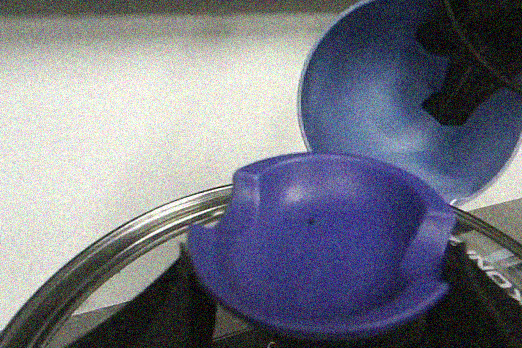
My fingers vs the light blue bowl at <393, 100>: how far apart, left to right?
Close to 4.8 centimetres right.
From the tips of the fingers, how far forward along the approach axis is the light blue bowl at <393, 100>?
Roughly 23.0 centimetres.
